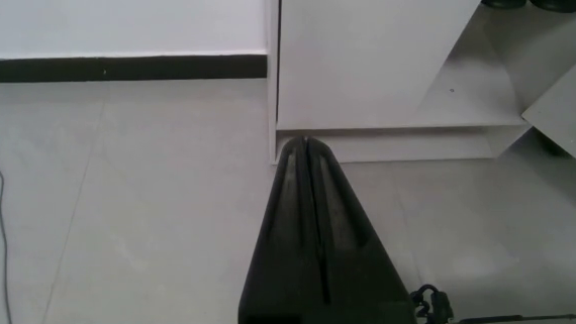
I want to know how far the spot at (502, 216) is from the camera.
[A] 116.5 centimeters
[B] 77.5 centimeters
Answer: B
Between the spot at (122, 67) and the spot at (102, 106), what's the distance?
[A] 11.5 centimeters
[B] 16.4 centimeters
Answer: A
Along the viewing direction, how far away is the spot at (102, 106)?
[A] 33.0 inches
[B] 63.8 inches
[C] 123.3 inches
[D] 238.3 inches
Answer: A
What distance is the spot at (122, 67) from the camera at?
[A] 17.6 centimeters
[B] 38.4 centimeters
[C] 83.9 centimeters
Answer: C
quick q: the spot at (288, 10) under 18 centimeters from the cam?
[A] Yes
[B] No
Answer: B
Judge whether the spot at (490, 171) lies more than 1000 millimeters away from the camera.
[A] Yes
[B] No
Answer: B
